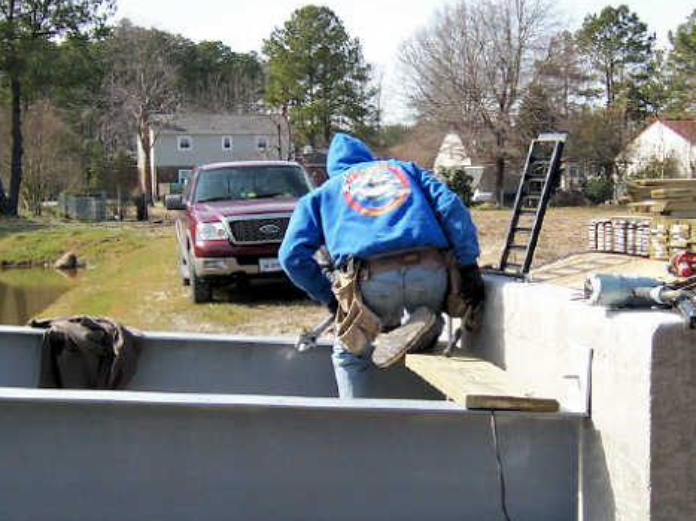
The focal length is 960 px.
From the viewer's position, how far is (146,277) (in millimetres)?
16782

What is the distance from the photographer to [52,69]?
43.4 metres

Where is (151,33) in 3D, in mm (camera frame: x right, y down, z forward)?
(-12664, -14675, 63326)

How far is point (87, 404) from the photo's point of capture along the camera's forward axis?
3.53 m

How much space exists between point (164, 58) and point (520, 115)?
31916 millimetres

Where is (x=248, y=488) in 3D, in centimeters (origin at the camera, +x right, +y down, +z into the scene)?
(-38, 88, 368)

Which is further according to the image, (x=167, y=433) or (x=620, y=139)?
(x=620, y=139)

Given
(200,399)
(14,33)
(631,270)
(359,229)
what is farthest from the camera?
(14,33)

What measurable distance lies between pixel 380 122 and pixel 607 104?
926 inches

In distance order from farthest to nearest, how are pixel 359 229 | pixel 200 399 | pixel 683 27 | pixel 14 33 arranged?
1. pixel 683 27
2. pixel 14 33
3. pixel 359 229
4. pixel 200 399

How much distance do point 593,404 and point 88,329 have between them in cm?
327

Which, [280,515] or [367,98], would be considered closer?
[280,515]

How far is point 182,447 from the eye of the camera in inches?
143

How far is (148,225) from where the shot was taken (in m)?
37.2

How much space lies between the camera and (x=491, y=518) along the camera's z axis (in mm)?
3798

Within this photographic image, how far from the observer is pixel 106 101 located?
69749mm

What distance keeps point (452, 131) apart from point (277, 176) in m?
32.2

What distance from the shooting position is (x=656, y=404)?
3.31 metres

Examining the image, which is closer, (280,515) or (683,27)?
(280,515)

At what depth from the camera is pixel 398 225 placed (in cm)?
466

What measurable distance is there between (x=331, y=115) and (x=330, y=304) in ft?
216

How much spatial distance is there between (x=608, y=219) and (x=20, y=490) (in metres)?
12.1

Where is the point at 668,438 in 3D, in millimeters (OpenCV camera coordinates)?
(1144, 636, 3331)
